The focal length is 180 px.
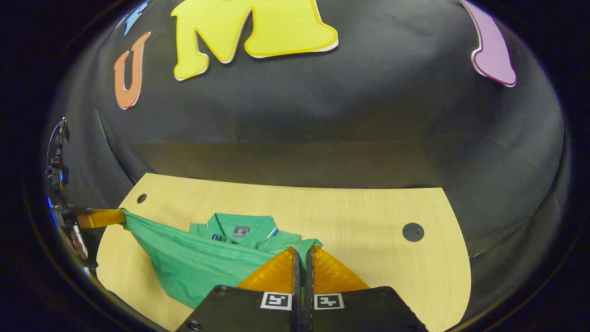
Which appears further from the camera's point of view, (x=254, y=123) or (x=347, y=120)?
(x=254, y=123)

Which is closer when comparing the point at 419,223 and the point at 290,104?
the point at 290,104

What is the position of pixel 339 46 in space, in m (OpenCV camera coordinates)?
(0.059, -0.195, 0.190)

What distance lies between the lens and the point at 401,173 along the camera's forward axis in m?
0.36

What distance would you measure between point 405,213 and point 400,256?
0.429 feet

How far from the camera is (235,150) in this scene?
37.8cm

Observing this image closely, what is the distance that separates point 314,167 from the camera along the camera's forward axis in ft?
1.26

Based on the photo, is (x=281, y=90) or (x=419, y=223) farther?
(x=419, y=223)

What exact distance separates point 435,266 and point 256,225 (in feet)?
1.35

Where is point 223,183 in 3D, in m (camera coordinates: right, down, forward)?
(-0.220, 0.060, 0.506)

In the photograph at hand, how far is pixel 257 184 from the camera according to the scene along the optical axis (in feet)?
1.61

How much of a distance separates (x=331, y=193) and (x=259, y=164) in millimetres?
198

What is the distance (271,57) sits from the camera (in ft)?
0.74

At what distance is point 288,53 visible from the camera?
215mm

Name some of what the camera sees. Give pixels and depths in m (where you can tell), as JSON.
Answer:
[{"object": "table", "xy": [370, 252], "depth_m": 0.285}, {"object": "shirt", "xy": [199, 255]}, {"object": "collar", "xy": [238, 228], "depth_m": 0.366}]

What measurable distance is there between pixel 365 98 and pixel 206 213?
46.4cm

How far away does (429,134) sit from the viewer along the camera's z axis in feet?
0.83

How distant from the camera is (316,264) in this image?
10.3 centimetres
